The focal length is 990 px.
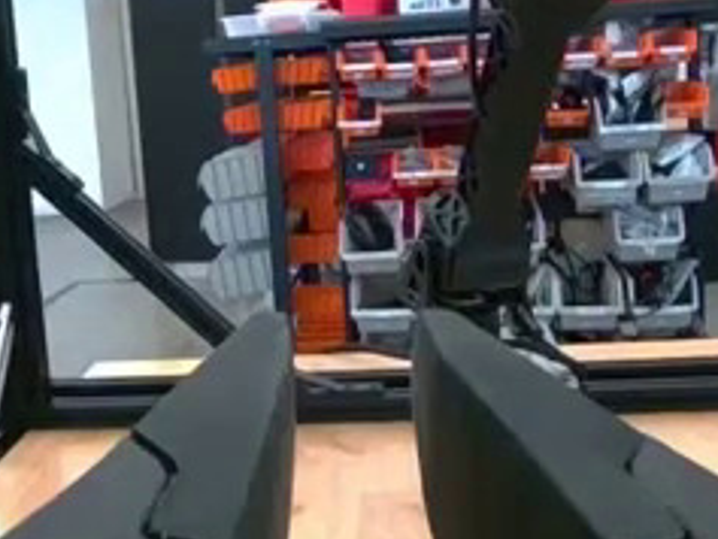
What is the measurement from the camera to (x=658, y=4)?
228.1 cm

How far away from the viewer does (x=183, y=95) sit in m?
4.350

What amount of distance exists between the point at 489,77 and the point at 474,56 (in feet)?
0.079

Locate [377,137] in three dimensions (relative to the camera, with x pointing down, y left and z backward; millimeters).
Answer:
(-370, -46, -2752)

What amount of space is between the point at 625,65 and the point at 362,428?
5.869 feet

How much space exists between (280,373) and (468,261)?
66.4cm

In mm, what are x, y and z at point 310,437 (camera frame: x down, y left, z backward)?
(127, 39, -768)

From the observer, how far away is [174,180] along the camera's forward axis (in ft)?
14.342

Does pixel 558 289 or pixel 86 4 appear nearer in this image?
pixel 558 289

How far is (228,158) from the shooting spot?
9.866 ft

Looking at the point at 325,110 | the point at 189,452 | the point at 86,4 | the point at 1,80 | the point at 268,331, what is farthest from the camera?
the point at 86,4

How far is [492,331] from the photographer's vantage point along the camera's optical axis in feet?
2.603

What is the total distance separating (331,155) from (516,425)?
2.797 metres

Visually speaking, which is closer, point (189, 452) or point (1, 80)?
point (189, 452)

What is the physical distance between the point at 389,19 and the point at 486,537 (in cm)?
250.7

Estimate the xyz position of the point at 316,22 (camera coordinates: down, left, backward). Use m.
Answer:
(-0.692, 0.121, -2.721)

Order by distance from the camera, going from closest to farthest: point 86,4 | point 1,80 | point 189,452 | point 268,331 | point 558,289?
point 189,452 < point 268,331 < point 1,80 < point 558,289 < point 86,4

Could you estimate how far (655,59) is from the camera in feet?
7.682

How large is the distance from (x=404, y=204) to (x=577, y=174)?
0.469m

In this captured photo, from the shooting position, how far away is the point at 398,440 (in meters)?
0.760

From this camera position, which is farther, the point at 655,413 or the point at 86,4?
the point at 86,4

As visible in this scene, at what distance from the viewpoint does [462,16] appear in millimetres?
2389

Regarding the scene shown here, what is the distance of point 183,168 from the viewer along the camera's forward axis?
4.364 m
